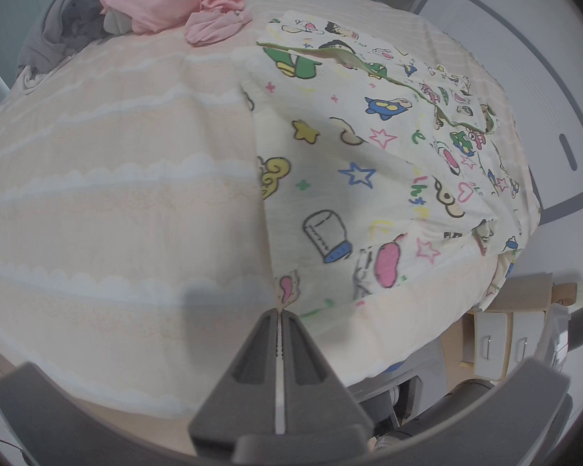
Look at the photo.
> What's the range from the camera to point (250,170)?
Somewhere near 0.108 metres.
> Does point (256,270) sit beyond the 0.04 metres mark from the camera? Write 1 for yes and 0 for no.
1
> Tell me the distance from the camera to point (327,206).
It's roughly 0.106 metres from the lens.
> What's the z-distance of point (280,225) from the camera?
About 0.103 metres.
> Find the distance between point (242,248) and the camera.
Maybe 0.099 metres.
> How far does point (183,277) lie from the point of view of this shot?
The depth is 0.088 metres.
